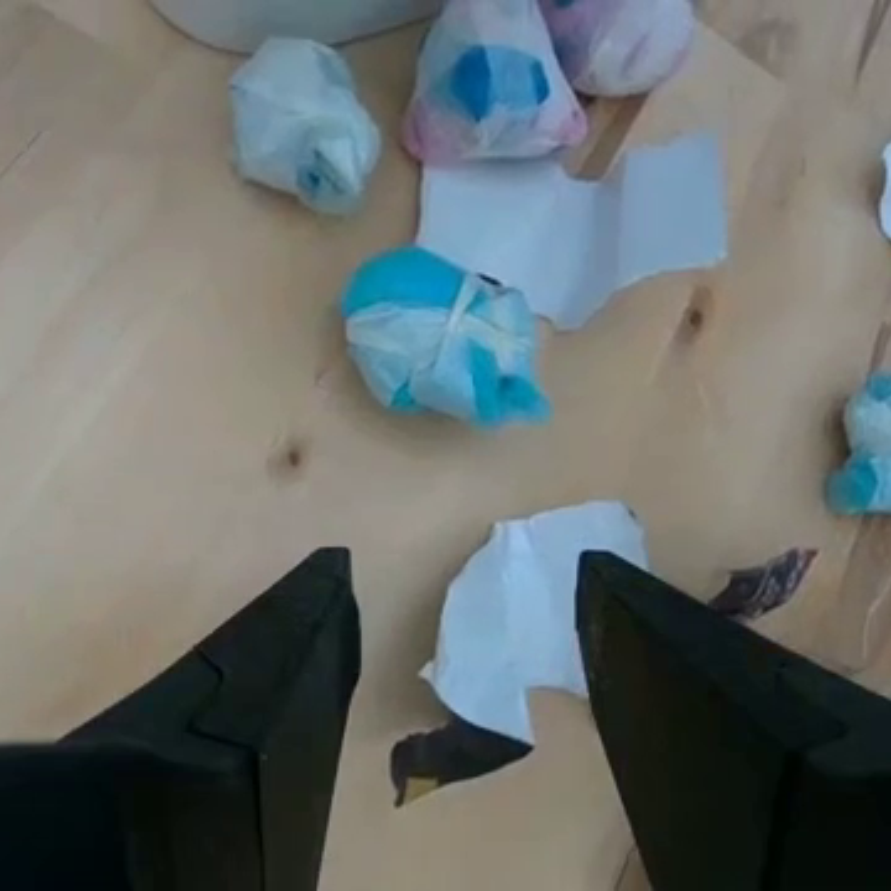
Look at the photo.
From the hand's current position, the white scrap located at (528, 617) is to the right.
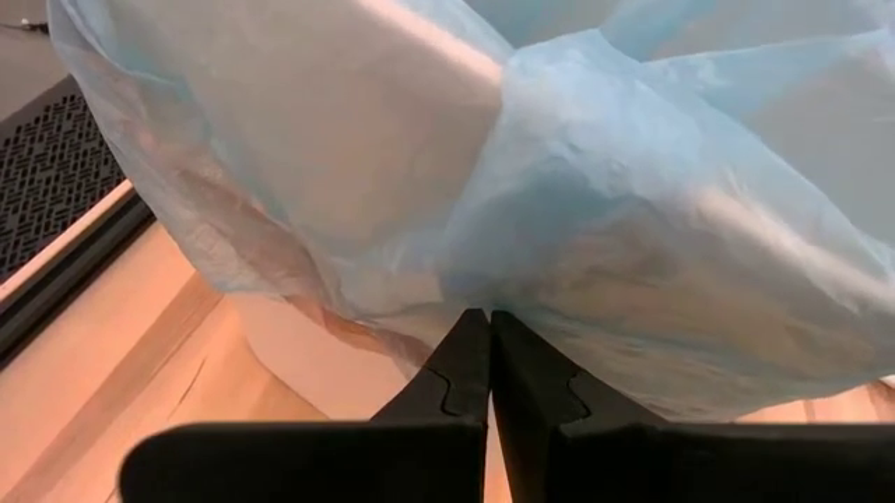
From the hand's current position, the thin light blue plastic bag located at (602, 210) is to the right.
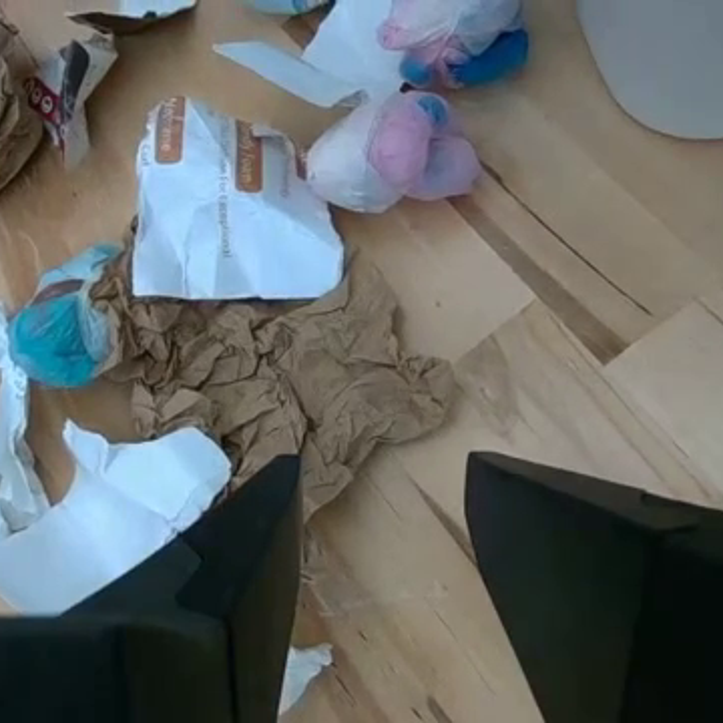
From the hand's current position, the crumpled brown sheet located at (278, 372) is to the left.
